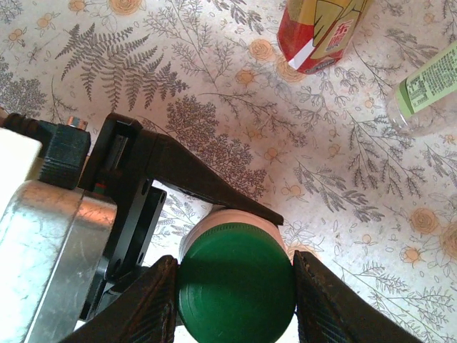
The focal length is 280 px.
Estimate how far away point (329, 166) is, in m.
0.30
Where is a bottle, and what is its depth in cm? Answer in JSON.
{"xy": [421, 106], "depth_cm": 25.1}
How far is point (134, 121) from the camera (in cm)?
13.4
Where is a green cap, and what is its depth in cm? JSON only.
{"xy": [237, 284], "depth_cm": 8.8}
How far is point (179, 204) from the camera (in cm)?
29.2
